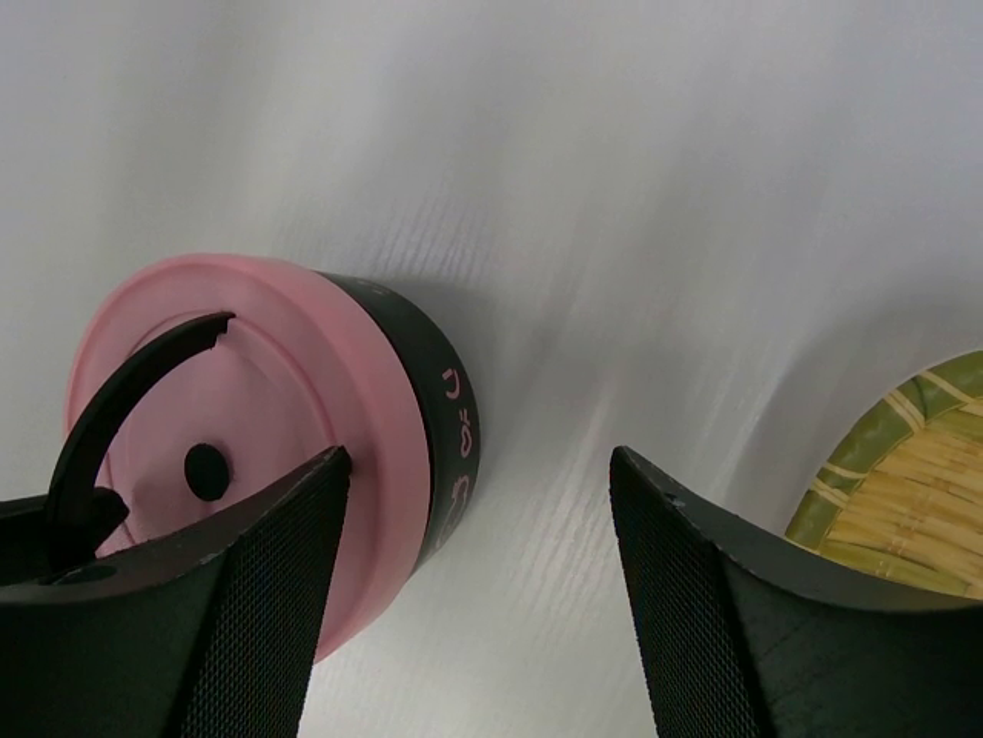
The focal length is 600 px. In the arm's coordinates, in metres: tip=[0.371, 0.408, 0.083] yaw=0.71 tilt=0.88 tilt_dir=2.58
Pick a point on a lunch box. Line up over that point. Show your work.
Lunch box: pixel (447, 412)
Spot straight below the gripper: (541, 424)
Error right in the picture ≈ -0.021 m
Error up in the picture ≈ 0.006 m
Picture right, in the arm's axes = (cos(yaw), sin(yaw)) = (cos(0.71), sin(0.71)) = (0.758, 0.652)
Picture up, in the arm's axes = (-sin(yaw), cos(yaw)) = (-0.652, 0.758)
Move = error right · picture right + error up · picture up = -0.021 · (0.758, 0.652) + 0.006 · (-0.652, 0.758) = (-0.020, -0.009) m
New position = tip + move = (0.371, 0.408) + (-0.020, -0.009) = (0.351, 0.399) m
Length of the move = √((-0.020)² + (-0.009)²) = 0.022 m
Lined up before moving (within 0.02 m)? 0.022 ≥ 0.02, so no
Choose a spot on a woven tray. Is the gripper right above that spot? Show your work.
Woven tray: pixel (906, 460)
Spot straight below the gripper: (541, 424)
Error right in the picture ≈ 0.102 m
Error up in the picture ≈ -0.001 m
Picture right, in the arm's axes = (cos(yaw), sin(yaw)) = (cos(0.71), sin(0.71)) = (0.758, 0.652)
Picture up, in the arm's axes = (-sin(yaw), cos(yaw)) = (-0.652, 0.758)
Move = error right · picture right + error up · picture up = 0.102 · (0.758, 0.652) + (-0.001) · (-0.652, 0.758) = (0.078, 0.066) m
New position = tip + move = (0.371, 0.408) + (0.078, 0.066) = (0.449, 0.474) m
Length of the move = √(0.078² + 0.066²) = 0.102 m
Lined up (within 0.02 m)? 0.102 ≥ 0.02, so no
